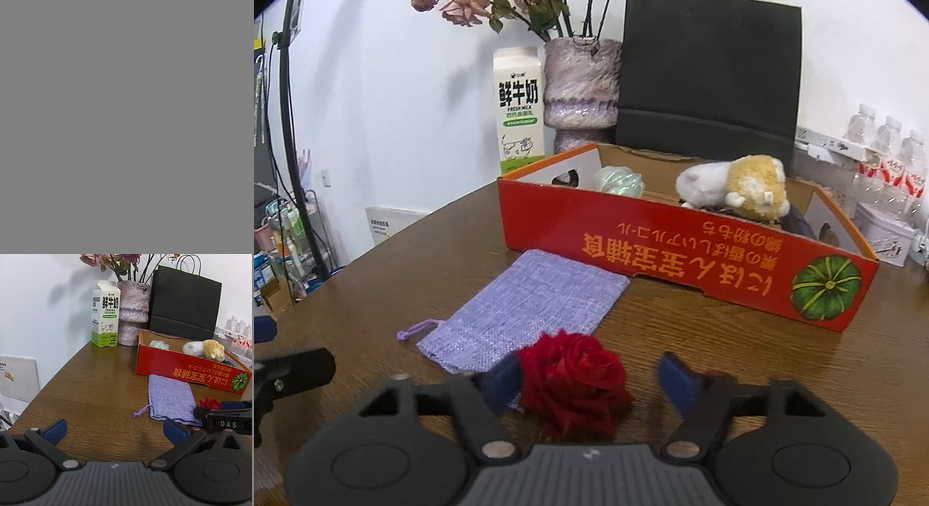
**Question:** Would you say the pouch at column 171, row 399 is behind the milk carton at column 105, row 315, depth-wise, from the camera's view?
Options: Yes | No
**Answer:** No

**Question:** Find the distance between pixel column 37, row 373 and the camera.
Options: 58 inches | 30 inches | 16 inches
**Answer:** 30 inches

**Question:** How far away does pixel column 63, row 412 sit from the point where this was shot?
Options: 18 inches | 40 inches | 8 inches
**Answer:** 8 inches

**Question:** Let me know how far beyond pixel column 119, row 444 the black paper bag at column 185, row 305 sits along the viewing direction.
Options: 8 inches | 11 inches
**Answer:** 11 inches

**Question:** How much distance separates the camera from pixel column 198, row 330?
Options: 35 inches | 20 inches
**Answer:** 20 inches

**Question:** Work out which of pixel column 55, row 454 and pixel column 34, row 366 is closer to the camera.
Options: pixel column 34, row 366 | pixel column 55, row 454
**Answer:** pixel column 55, row 454

